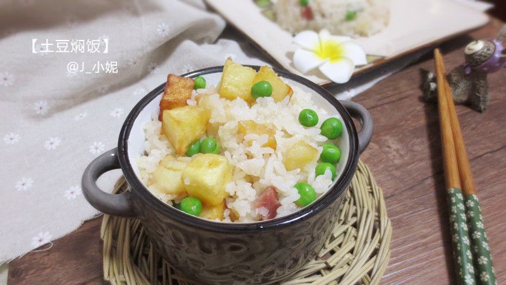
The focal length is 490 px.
**Question:** how long is the thing, the white plumeria flower located at column 327, row 54
**Answer:** 0.053 m

**Question:** how wide would u say the diced ham piece located at column 267, row 203 is
**Answer:** 0.013 m

**Question:** I'm about to grab the potato cube located at column 207, row 178. How wide is it?
**Answer:** 0.019 m

**Question:** Compare the depth of the potato cube located at column 207, row 178 and the white plumeria flower located at column 327, row 54; which is closer to the camera?
**Answer:** The potato cube

